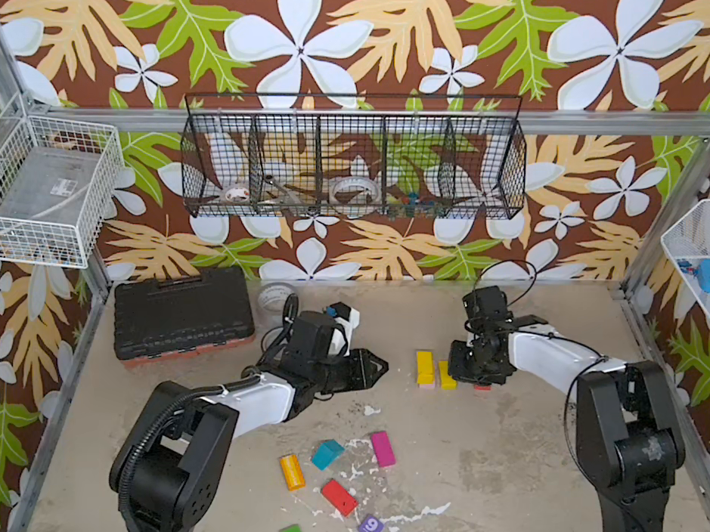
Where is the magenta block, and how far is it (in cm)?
(379, 440), 97.7 cm
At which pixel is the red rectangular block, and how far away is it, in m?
(333, 490), 0.931 m
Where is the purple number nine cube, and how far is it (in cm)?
(371, 527), 87.6 cm
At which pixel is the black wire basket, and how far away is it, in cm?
(278, 153), 99.8 cm
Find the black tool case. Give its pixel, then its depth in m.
(154, 317), 1.131 m
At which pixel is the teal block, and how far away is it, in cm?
(326, 452), 94.8 cm
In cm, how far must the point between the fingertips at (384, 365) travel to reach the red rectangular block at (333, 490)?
23.0
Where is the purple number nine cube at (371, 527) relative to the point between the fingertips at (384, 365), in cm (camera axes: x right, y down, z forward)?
-2.9, 25.1, -10.0
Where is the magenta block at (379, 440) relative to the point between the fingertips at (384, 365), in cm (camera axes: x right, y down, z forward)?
-0.8, 13.2, 0.1
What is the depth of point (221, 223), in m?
1.147
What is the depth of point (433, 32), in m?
0.850
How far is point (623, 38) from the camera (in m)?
0.862
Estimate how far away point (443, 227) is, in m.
1.156
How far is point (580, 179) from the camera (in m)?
1.065
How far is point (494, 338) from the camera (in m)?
0.806
